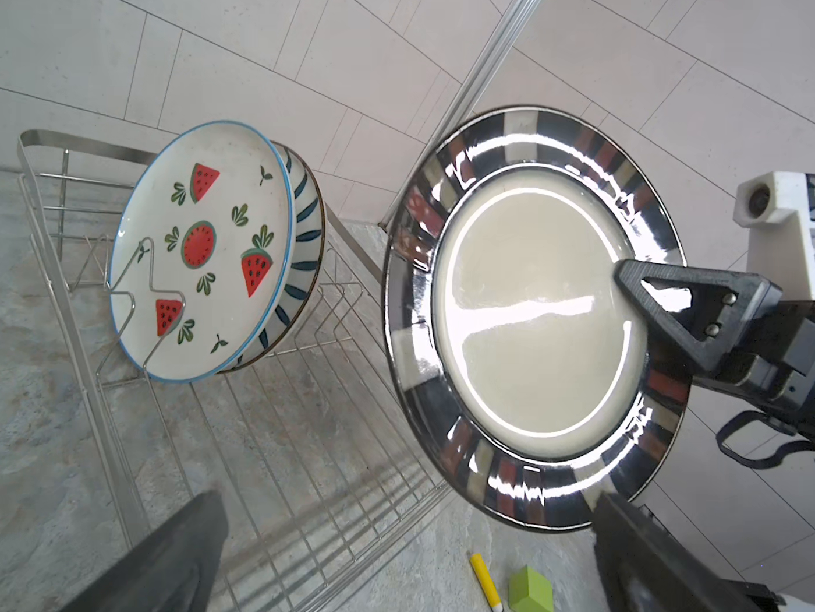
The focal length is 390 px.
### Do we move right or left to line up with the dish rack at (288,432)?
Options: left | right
left

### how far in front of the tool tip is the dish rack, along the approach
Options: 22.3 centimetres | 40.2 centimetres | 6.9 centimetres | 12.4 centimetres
22.3 centimetres

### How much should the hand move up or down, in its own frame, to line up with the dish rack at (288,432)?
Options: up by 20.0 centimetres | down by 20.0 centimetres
down by 20.0 centimetres

